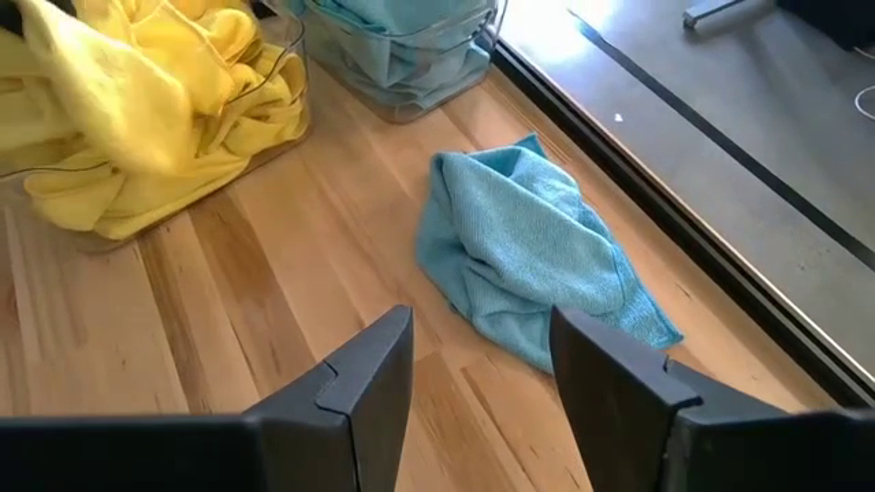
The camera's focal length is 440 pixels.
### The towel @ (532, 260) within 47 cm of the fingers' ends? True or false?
true

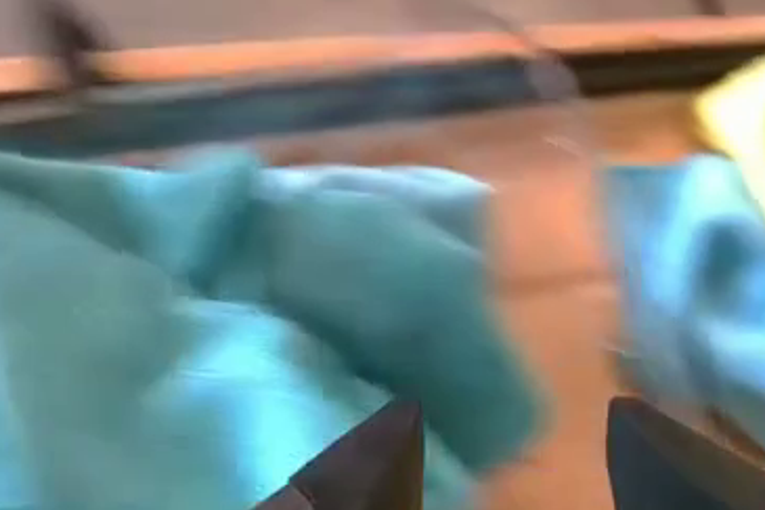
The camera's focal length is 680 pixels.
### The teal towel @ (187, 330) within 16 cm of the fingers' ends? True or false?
true

